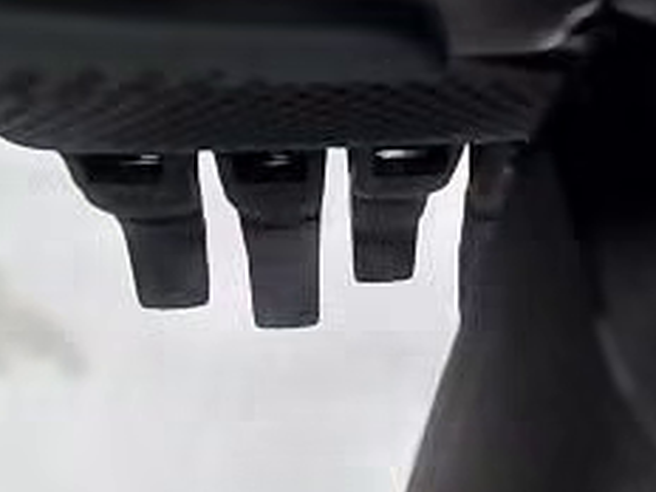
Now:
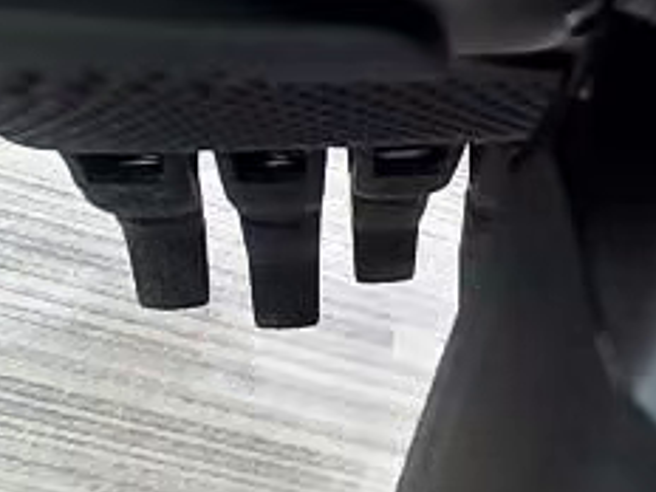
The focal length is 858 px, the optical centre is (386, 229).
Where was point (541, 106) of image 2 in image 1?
on the gripper
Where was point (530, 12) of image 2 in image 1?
on the gripper
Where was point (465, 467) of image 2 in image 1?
on the gripper
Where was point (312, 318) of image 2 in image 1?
on the gripper
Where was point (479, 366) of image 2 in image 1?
on the gripper
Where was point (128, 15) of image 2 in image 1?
on the gripper
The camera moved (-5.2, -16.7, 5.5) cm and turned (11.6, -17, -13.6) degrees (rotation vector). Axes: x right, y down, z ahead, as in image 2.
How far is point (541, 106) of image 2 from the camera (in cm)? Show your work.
Match in image 1: it moves with the camera, so can't triangulate
Depth ≈ 8.5 cm
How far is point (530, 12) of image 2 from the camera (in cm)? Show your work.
Match in image 1: it moves with the camera, so can't triangulate
Depth ≈ 7.0 cm
